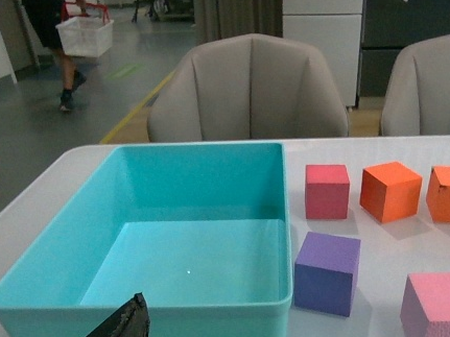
Am I, at my fingertips, closer than 10 cm to the purple cube at (328, 259)? Answer yes or no. Answer: No.
